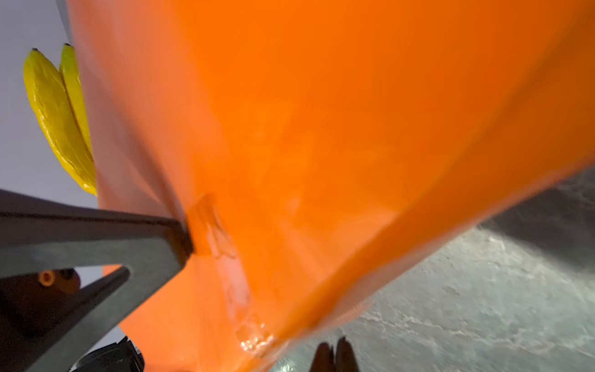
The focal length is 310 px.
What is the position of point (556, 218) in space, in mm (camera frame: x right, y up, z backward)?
(79, -9, -84)

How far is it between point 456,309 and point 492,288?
0.067 ft

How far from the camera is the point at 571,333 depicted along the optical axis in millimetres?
90

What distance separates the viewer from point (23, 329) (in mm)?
119

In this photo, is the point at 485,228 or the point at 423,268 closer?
the point at 485,228

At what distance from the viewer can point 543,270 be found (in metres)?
0.091

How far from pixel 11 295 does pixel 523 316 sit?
177mm

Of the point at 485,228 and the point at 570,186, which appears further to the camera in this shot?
the point at 485,228

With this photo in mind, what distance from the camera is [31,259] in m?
0.094

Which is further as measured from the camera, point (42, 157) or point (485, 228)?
point (42, 157)

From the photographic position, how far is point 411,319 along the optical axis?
0.141 m

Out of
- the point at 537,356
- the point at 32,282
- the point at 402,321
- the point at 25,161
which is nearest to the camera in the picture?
the point at 537,356

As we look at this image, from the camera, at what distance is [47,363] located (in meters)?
0.106

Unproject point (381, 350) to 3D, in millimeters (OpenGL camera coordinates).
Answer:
(47, -85, -164)

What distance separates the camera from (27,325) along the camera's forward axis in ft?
0.390

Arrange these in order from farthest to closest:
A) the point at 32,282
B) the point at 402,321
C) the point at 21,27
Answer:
1. the point at 21,27
2. the point at 402,321
3. the point at 32,282

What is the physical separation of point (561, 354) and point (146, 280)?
14.1 centimetres

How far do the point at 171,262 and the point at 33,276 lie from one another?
5.8 centimetres

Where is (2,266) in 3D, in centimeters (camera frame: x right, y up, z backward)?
(-7.9, -2.0, -9.3)

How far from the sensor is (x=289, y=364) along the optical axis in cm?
26.0

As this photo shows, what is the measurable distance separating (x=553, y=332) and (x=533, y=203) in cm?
4.4

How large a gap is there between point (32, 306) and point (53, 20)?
0.530 metres

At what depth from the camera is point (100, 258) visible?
10.0 cm
